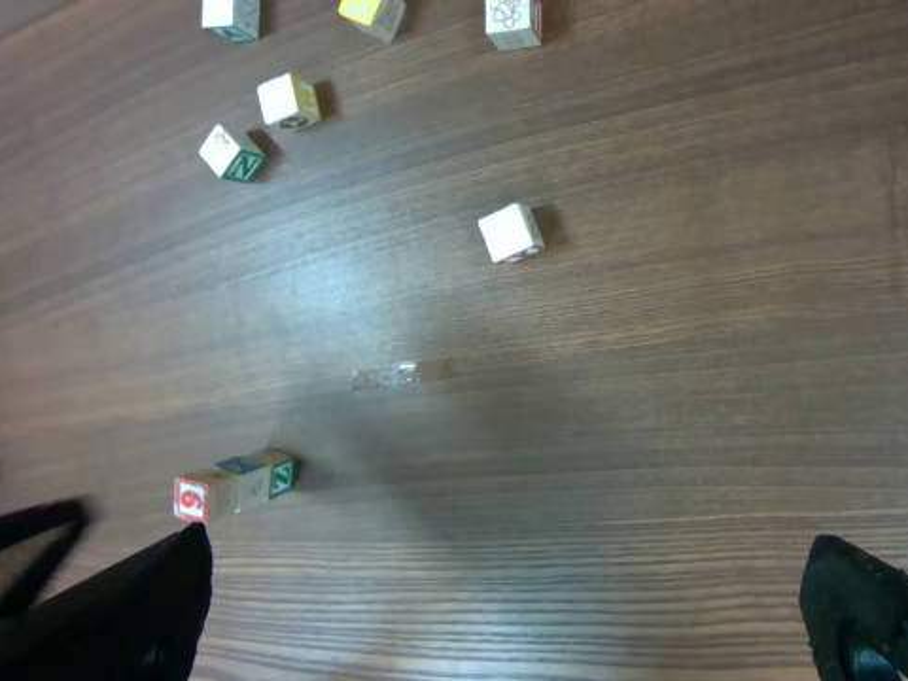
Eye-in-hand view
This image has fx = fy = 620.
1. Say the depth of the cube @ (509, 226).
404 millimetres
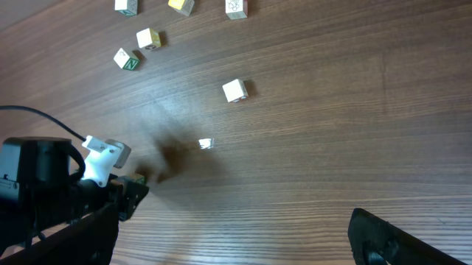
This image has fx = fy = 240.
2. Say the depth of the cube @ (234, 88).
403 millimetres
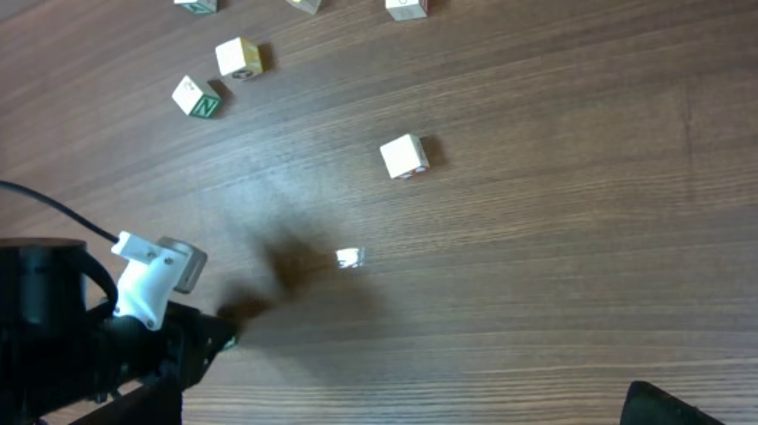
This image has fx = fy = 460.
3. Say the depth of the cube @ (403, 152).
404 millimetres
